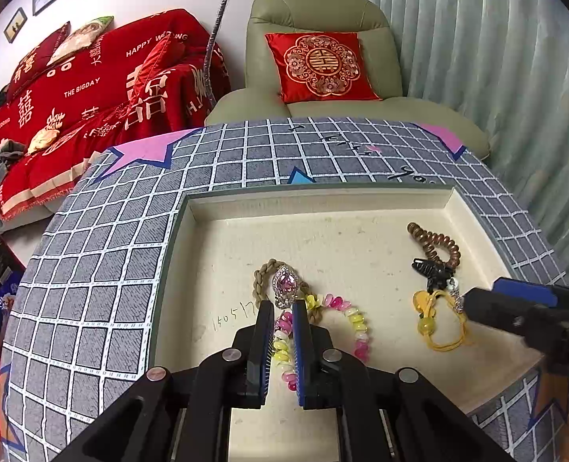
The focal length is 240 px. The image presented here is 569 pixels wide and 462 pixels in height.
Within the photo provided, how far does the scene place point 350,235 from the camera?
0.221m

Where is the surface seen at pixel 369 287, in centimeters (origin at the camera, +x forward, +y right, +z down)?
(18.3, 6.8, 4.4)

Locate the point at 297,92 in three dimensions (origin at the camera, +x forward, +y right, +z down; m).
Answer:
(0.844, 0.049, -0.537)

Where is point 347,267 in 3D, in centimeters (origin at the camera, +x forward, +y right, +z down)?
(19.6, 5.2, 3.0)

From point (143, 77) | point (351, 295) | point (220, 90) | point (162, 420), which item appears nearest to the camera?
point (162, 420)

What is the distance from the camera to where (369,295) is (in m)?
0.177

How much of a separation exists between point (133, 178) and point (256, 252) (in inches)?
9.50

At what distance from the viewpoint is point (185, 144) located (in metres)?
0.368

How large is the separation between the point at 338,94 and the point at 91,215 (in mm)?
917

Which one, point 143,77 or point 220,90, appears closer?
point 143,77

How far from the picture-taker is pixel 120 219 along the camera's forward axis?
0.246m

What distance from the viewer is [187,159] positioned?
12.96 inches

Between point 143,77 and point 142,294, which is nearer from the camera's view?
point 142,294

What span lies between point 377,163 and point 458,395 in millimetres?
296

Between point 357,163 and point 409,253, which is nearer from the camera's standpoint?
point 409,253

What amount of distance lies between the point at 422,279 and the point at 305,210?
12.8 cm

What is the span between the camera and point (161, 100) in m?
0.663

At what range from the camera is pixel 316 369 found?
74 millimetres

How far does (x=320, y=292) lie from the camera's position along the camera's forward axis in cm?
18.1

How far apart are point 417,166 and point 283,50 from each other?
0.841 m

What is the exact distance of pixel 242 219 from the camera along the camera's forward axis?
235mm

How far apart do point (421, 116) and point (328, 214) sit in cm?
80.7

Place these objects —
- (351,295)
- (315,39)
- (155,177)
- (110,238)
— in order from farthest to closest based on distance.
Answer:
(315,39) → (155,177) → (110,238) → (351,295)
